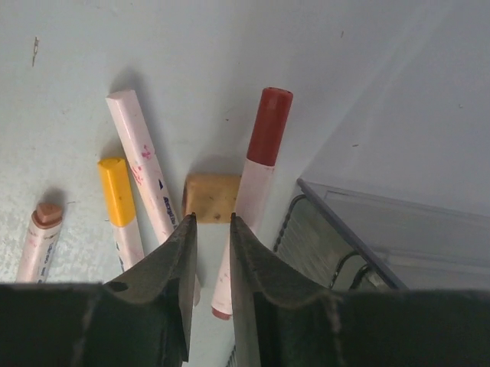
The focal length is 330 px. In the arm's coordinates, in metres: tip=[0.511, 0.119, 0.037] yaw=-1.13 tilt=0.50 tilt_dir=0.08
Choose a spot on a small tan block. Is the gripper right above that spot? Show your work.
Small tan block: at (210, 193)
Going straight down, the gripper lands at: (209, 210)
Gap right in the picture ≈ 0.001 m
Gap up in the picture ≈ 0.009 m
Picture right, in the arm's axes = (cos(yaw), sin(yaw)) = (cos(-1.13), sin(-1.13)) = (0.427, -0.904)
Picture up, in the arm's axes = (-sin(yaw), cos(yaw)) = (0.904, 0.427)
Move = gap right × picture right + gap up × picture up = 0.001 × (0.427, -0.904) + 0.009 × (0.904, 0.427) = (0.009, 0.003) m
Target = tip + move = (0.511, 0.119) + (0.009, 0.003) = (0.520, 0.122) m
Distance to move = √(0.009² + 0.003²) = 0.009 m
Lined up (within 0.02 m)? 0.009 < 0.02, so yes
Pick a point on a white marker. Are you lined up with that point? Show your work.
White marker: at (124, 106)
Going straight down, the gripper lands at: (209, 210)
Gap right in the picture ≈ -0.034 m
Gap up in the picture ≈ 0.050 m
Picture right, in the arm's axes = (cos(yaw), sin(yaw)) = (cos(-1.13), sin(-1.13)) = (0.427, -0.904)
Picture up, in the arm's axes = (-sin(yaw), cos(yaw)) = (0.904, 0.427)
Move = gap right × picture right + gap up × picture up = -0.034 × (0.427, -0.904) + 0.050 × (0.904, 0.427) = (0.031, 0.052) m
Target = tip + move = (0.511, 0.119) + (0.031, 0.052) = (0.542, 0.171) m
Distance to move = √(0.031² + 0.052²) = 0.061 m
Lined up (within 0.02 m)? 0.061 ≥ 0.02, so no
